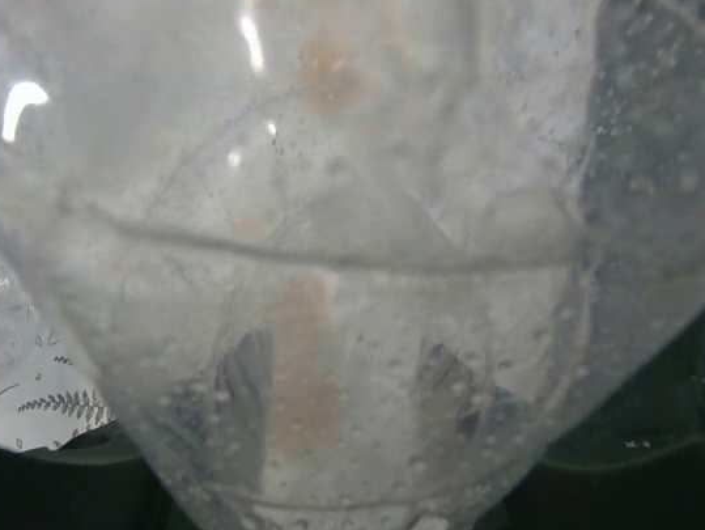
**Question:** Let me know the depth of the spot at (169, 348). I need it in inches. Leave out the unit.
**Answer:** 8.3

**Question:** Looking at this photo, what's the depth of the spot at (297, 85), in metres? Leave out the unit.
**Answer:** 0.228

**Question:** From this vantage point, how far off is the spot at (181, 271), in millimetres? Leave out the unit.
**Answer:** 218

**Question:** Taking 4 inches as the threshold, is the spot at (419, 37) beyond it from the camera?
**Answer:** yes

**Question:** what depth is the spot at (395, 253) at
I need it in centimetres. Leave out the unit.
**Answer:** 22.7

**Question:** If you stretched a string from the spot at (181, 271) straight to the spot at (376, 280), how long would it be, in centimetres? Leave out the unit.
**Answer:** 8.4

